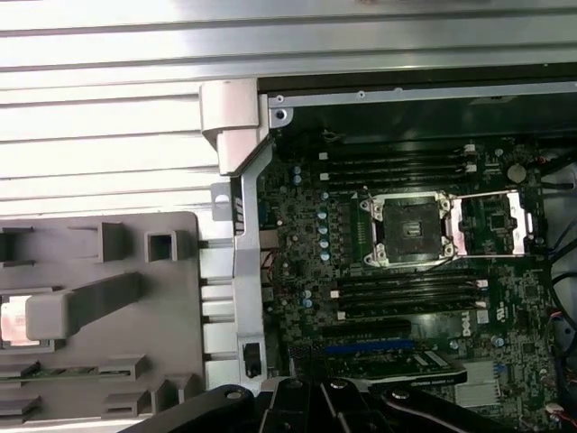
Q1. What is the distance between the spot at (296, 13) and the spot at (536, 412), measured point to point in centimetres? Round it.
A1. 49

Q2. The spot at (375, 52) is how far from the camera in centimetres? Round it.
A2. 39

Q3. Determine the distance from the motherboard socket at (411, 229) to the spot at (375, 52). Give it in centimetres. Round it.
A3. 20

